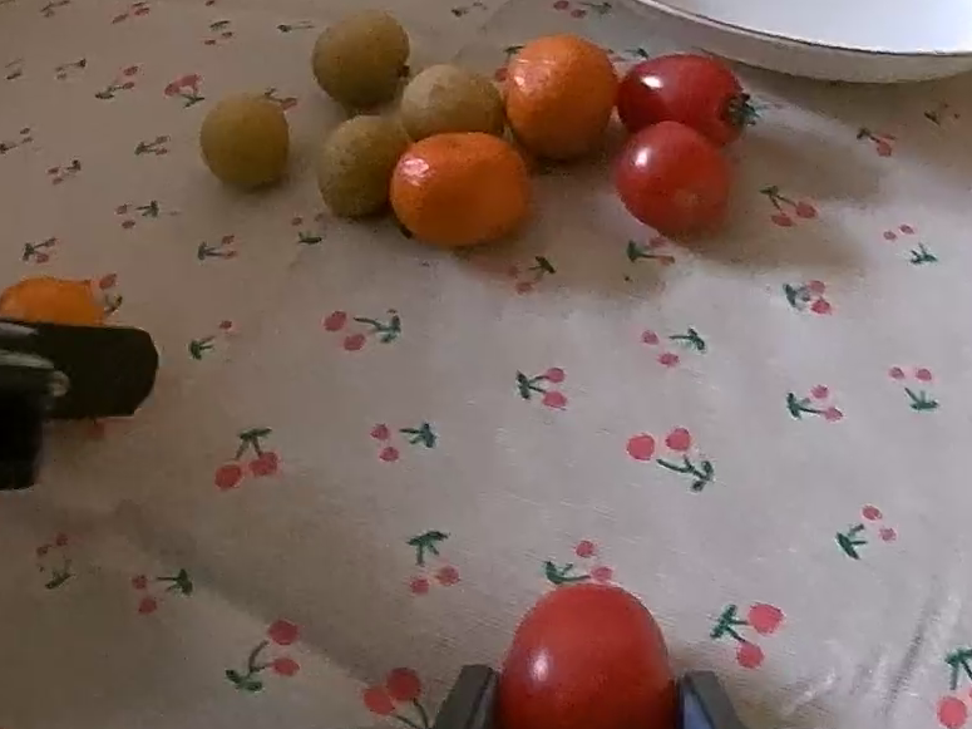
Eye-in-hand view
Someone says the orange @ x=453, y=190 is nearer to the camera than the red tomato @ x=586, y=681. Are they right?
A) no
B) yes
A) no
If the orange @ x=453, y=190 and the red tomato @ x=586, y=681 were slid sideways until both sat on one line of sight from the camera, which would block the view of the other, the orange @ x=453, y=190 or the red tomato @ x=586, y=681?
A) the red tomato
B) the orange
A) the red tomato
